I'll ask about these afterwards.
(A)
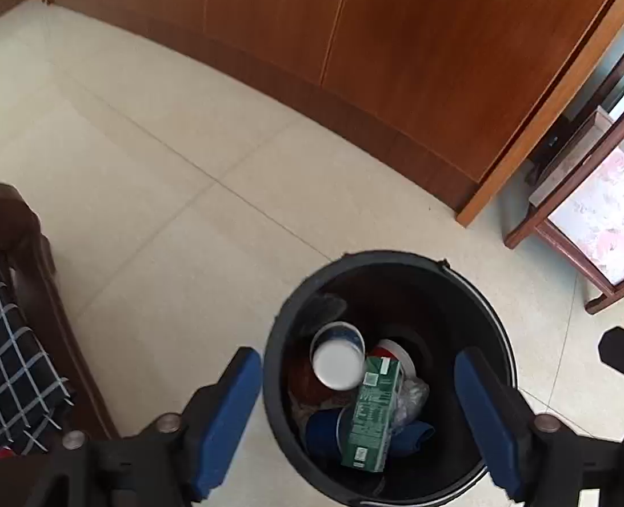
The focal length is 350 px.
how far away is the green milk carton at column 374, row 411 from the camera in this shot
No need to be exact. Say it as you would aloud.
Thirty-six centimetres
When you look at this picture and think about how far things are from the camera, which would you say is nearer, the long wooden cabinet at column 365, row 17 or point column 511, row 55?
Point column 511, row 55
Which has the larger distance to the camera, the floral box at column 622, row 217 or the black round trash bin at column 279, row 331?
The floral box
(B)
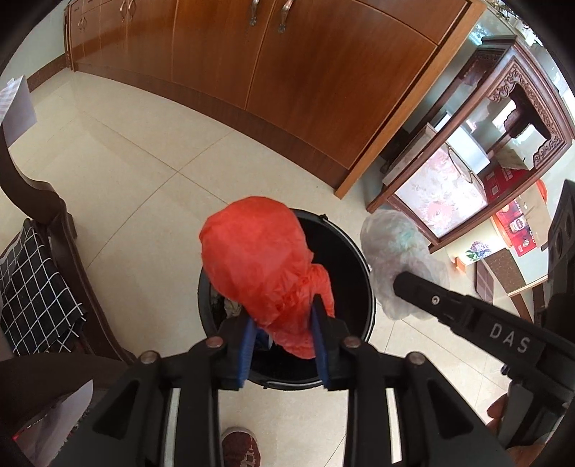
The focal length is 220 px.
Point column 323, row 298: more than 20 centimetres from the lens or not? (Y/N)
N
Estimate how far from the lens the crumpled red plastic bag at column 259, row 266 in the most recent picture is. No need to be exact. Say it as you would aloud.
Nine centimetres
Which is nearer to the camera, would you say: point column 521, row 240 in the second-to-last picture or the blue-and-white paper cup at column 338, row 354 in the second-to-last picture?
The blue-and-white paper cup at column 338, row 354 in the second-to-last picture
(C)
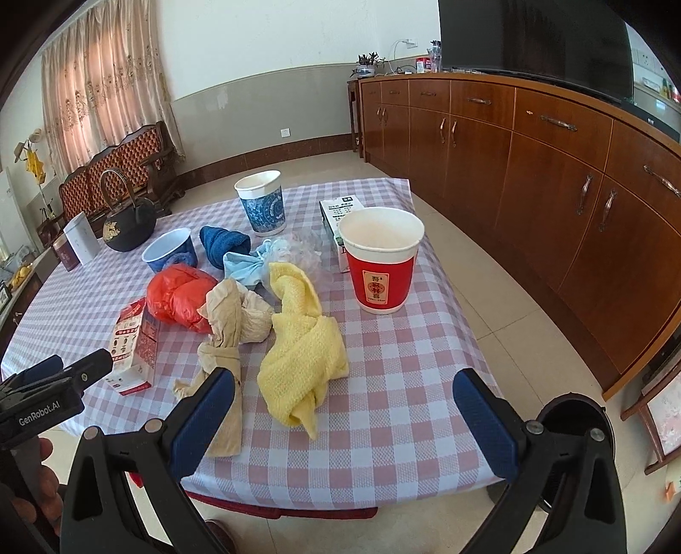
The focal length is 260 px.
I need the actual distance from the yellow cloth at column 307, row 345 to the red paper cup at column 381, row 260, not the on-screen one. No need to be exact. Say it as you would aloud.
Eight centimetres
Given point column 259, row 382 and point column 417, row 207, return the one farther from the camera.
Point column 417, row 207
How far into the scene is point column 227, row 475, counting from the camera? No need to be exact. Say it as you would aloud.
Fourteen centimetres
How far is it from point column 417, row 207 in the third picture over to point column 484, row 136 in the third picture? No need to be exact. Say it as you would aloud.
Sixty-two centimetres
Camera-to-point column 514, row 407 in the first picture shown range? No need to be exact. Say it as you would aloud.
Seven centimetres
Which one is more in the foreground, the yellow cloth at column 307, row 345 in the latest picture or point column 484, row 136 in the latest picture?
The yellow cloth at column 307, row 345 in the latest picture
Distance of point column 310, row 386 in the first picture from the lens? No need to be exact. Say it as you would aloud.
Forty-one centimetres
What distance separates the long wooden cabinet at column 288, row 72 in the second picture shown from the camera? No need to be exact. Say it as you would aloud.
Forty-four centimetres
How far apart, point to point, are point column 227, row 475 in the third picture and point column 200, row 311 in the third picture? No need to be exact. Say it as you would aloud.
Fifteen centimetres
